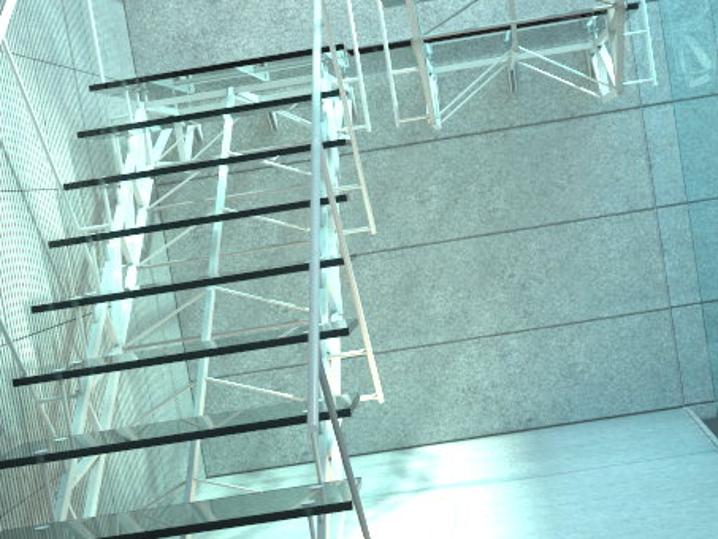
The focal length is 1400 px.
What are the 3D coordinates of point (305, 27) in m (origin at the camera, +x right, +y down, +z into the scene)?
(-0.21, -0.96, 5.61)

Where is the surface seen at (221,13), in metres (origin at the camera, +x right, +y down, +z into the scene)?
(-0.54, -1.01, 5.63)

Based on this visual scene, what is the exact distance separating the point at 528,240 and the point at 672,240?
676 millimetres

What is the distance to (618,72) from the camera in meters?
4.53

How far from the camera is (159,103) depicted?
15.7 feet

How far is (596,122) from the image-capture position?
18.2ft

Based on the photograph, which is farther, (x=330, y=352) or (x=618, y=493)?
(x=618, y=493)

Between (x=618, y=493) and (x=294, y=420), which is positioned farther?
(x=618, y=493)

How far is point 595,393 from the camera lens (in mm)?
5609

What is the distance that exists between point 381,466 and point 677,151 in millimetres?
1695

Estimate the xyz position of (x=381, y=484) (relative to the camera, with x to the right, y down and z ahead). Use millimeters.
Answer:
(82, 781, 5088)

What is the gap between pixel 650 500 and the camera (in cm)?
420

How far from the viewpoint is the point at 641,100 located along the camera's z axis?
214 inches

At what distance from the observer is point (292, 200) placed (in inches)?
223

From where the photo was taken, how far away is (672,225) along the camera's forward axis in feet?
16.6

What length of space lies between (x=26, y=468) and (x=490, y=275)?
2390 mm

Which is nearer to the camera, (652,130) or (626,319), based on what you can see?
(652,130)

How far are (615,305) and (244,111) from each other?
1964 millimetres

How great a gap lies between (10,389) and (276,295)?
2054 millimetres

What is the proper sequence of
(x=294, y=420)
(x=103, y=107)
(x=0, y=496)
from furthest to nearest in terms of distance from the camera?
(x=103, y=107) → (x=0, y=496) → (x=294, y=420)

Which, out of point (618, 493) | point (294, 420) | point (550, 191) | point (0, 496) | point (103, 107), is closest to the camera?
point (294, 420)

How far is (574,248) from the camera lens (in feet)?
18.3

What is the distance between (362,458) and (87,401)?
2166mm
